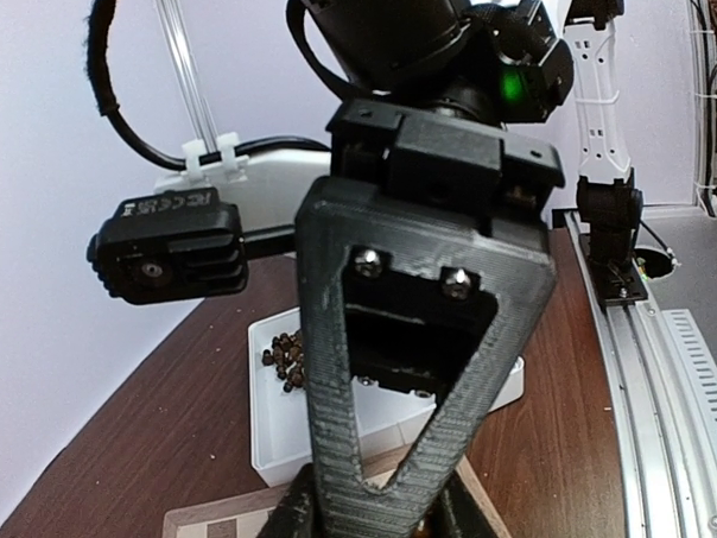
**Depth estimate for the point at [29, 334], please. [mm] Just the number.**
464

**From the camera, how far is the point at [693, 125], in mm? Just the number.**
516

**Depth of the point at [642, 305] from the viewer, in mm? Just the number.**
409

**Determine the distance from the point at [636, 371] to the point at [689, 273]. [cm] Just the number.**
21.8

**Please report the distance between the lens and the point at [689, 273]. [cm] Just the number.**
42.5

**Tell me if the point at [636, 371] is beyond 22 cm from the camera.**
Yes

